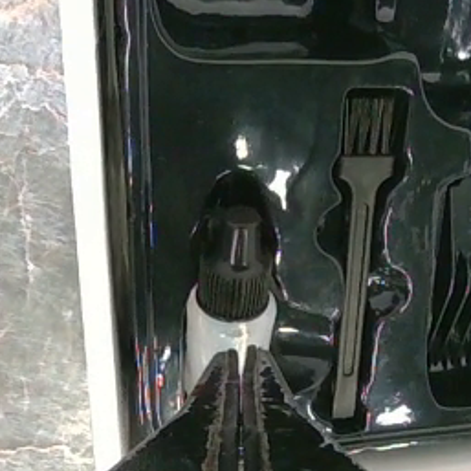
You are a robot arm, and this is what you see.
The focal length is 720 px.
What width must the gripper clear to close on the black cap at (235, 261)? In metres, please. 0.015 metres wide.
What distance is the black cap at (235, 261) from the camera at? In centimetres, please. I'd estimate 15.1 centimetres.
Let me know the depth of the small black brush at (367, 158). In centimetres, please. Roughly 15.7 centimetres from the viewpoint.
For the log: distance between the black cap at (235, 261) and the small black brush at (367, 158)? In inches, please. 1.5 inches or so.
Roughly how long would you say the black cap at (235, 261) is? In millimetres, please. That's around 24 millimetres.
